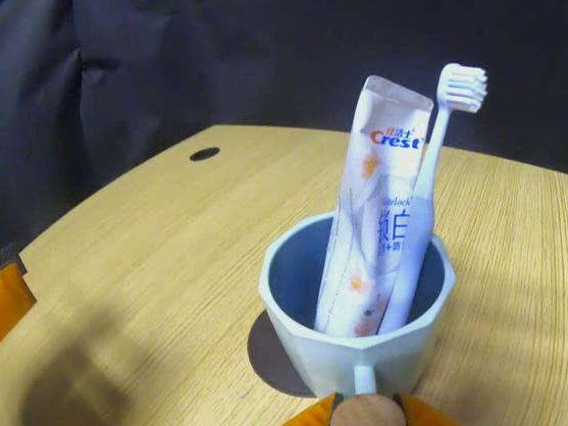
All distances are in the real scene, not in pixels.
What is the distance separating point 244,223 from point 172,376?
0.200 metres

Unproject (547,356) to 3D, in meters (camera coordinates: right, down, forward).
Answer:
(0.170, 0.099, 0.150)

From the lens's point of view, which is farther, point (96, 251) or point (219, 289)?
point (96, 251)

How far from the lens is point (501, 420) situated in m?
0.124

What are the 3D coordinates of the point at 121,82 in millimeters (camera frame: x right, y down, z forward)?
(-357, -333, 607)

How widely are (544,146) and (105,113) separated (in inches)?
31.53

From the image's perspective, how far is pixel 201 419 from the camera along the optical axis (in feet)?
0.568

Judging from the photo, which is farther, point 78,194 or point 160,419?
point 78,194

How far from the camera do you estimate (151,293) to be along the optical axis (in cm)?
30.5

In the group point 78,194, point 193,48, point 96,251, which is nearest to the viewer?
point 96,251

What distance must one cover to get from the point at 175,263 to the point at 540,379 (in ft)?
1.118

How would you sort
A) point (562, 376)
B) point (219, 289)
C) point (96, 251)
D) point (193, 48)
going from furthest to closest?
point (193, 48)
point (96, 251)
point (219, 289)
point (562, 376)

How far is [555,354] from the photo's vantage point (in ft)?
0.488

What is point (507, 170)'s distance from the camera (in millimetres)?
358

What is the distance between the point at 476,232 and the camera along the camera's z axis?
267 millimetres

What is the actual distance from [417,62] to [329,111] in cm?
19.1

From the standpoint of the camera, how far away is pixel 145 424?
0.580 ft

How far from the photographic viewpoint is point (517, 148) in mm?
365

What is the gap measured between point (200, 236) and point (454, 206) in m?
0.272

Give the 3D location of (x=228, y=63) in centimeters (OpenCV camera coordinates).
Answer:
(-11.8, -32.8, 58.5)

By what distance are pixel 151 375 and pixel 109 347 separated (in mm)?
70

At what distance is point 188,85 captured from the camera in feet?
2.004

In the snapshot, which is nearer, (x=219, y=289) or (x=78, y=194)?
(x=219, y=289)
